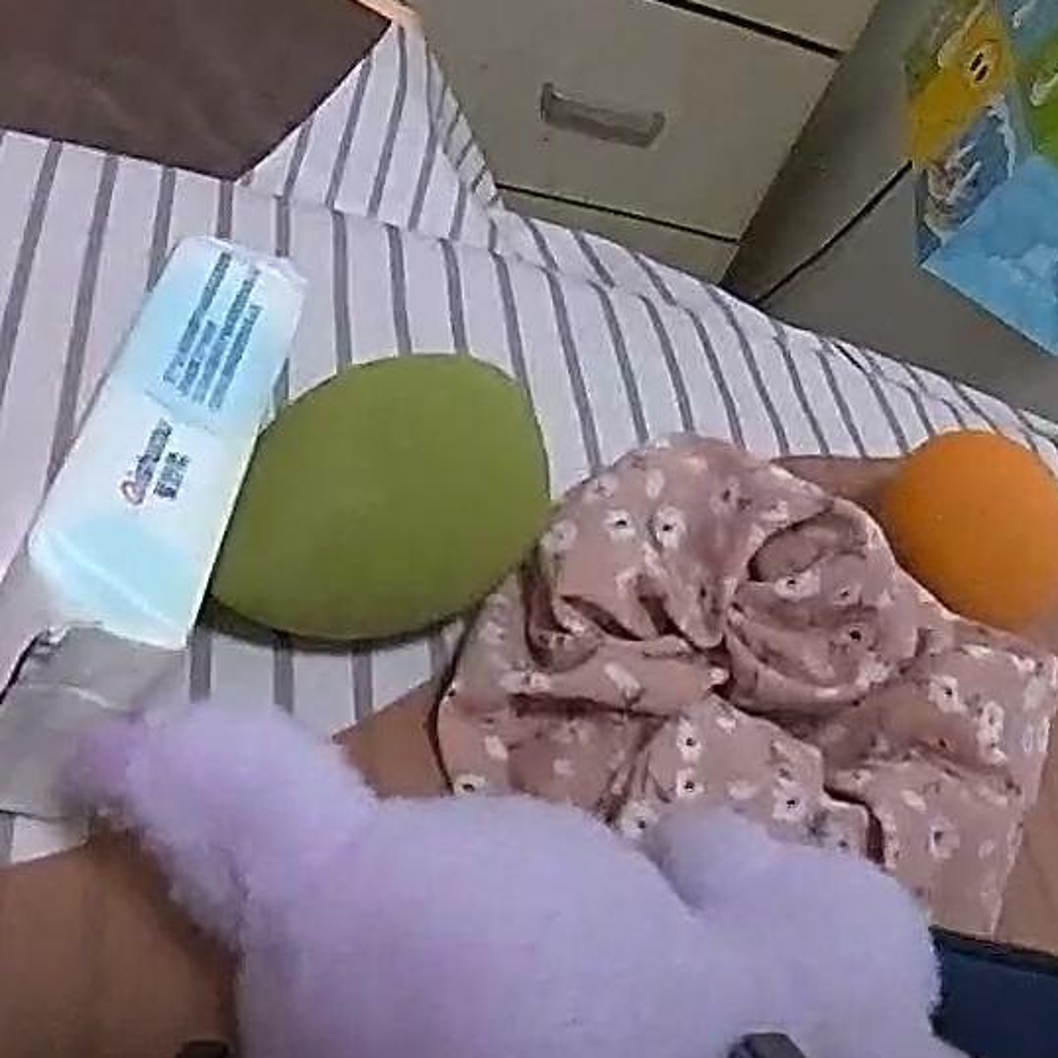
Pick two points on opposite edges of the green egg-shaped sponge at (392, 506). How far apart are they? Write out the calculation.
Real size ≈ 4.4 cm
Endpoints: (350, 642), (440, 355)
Size in pixels = sqrt((440 - 350)^2 + (642 - 355)^2) = 301 px
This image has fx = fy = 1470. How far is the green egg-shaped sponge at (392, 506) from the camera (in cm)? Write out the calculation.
Depth = focal length * real size / size in pixels = 1470 * 4.4 / 301 = 21.5 cm
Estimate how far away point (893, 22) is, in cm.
99.2
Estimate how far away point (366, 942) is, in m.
0.140
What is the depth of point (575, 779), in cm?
20.4
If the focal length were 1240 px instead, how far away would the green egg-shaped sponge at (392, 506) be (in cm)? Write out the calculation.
Depth = focal length * real size / size in pixels = 1240 * 4.4 / 301 = 18.1 cm
